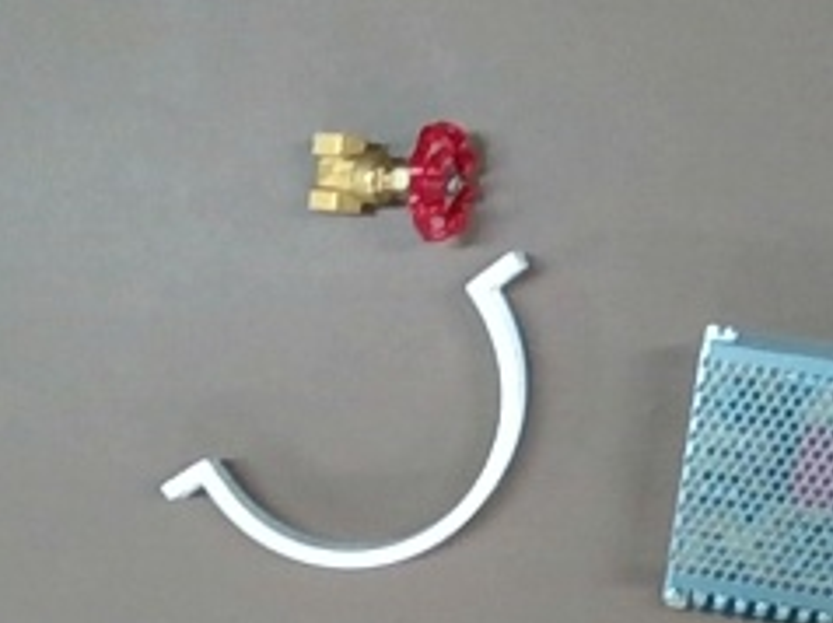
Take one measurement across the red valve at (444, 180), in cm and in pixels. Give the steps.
True size ≈ 4.9 cm
Endpoints: (444, 124), (444, 239)
Size in the image = 239 - 124 = 115 px
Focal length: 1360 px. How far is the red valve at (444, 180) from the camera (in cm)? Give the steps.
Distance = focal length * true size / size in the image = 1360 * 4.9 / 115 = 57.9 cm
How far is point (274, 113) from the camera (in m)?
0.620
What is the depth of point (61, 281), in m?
0.643
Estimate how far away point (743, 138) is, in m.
0.602
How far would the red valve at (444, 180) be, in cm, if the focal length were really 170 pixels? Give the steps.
Distance = focal length * true size / size in the image = 170 * 4.9 / 115 = 7.2 cm
